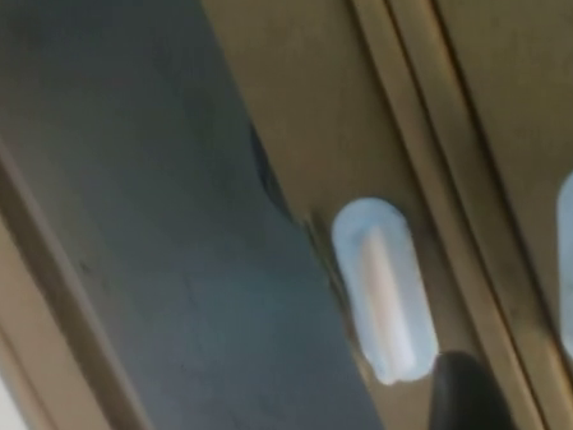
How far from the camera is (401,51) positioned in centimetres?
14.3

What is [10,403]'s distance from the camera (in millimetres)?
220

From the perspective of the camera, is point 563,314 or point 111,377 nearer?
point 563,314

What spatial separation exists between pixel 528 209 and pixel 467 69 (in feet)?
0.094

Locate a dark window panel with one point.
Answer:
[132,264]

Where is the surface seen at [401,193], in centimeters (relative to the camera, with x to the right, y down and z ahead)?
(2.3, -0.4, 15.4)

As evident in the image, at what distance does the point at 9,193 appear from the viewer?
20.3 centimetres

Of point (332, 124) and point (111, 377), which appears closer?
point (332, 124)

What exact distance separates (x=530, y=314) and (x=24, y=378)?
0.144 metres

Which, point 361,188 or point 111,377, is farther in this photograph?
point 111,377

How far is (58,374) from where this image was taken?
0.709ft

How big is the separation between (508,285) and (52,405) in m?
0.136

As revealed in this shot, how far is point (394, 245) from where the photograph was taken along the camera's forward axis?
0.154 metres

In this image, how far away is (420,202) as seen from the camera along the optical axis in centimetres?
15.3

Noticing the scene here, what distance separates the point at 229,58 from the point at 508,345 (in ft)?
0.265

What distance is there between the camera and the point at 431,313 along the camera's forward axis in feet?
0.522

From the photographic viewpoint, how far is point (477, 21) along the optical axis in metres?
0.139

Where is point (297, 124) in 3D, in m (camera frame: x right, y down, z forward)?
(0.002, -0.018, 0.157)
